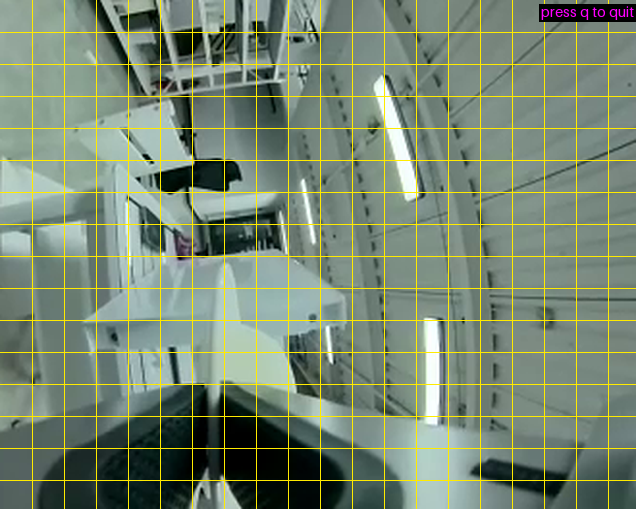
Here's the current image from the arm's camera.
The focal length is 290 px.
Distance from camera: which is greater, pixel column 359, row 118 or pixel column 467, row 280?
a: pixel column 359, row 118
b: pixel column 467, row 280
a
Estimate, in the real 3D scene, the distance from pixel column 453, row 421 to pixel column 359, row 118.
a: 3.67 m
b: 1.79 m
a
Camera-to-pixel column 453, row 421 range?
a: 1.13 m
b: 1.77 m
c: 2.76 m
c
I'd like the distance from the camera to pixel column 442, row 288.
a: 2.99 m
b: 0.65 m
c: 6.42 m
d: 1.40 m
a
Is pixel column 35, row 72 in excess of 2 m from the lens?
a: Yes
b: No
b
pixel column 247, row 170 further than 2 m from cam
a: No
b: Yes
b
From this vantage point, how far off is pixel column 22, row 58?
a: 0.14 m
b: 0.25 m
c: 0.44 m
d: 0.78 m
d
